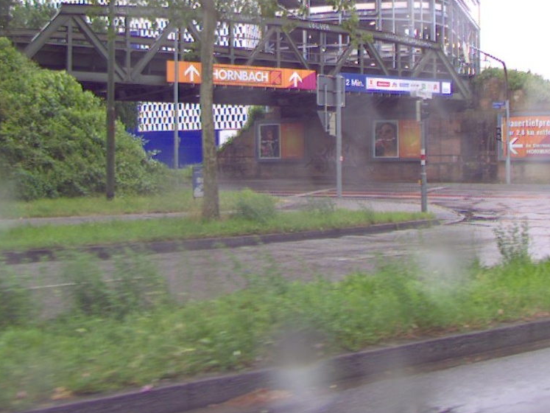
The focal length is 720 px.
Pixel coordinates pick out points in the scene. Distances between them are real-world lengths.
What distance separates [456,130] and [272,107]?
1285 centimetres

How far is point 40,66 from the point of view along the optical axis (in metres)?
29.7

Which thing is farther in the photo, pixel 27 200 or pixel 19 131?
pixel 19 131

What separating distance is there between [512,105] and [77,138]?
29539mm

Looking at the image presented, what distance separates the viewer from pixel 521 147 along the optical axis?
4523cm

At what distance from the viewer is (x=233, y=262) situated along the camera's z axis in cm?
640

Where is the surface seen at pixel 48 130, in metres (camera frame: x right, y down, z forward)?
(-8.29, -2.68, 25.96)

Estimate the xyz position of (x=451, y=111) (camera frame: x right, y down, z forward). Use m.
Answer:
(11.31, -5.90, 46.86)

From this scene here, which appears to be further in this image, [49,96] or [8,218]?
[49,96]

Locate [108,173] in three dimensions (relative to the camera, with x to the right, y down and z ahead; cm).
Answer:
(-541, -103, 2332)

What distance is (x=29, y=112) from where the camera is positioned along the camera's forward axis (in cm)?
2626

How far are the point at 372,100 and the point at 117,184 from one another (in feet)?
91.5

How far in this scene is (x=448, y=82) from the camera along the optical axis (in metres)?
45.7

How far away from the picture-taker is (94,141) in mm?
26254

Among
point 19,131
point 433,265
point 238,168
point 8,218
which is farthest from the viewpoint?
point 238,168

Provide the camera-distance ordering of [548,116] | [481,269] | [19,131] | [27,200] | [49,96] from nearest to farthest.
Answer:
1. [481,269]
2. [27,200]
3. [19,131]
4. [49,96]
5. [548,116]

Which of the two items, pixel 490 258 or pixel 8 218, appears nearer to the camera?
pixel 490 258

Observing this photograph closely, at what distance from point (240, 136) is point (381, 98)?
10.4 meters

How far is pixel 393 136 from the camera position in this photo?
158 feet

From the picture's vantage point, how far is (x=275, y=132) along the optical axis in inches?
2015

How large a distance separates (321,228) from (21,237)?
242 inches

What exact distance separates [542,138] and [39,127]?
102ft

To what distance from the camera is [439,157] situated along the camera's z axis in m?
47.2
